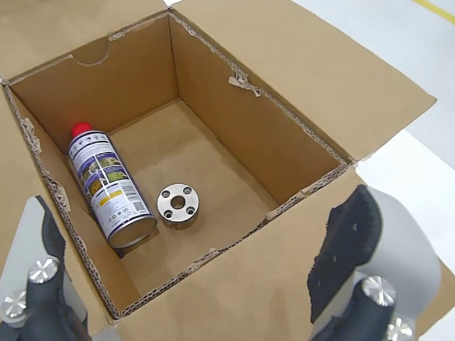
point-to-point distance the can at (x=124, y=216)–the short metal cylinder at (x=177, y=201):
8.5 cm
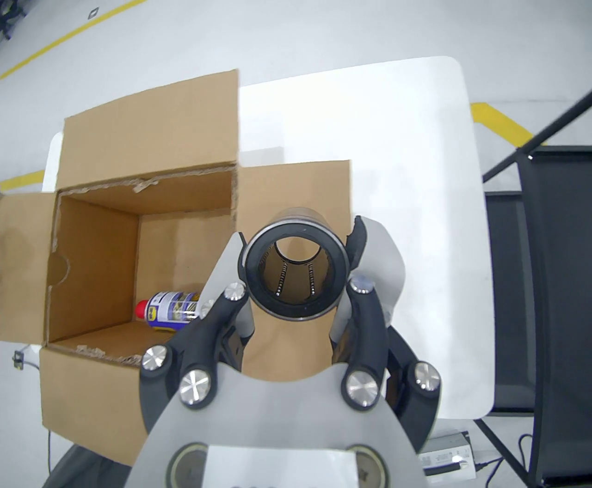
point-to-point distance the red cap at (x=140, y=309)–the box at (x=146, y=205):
18.2 cm
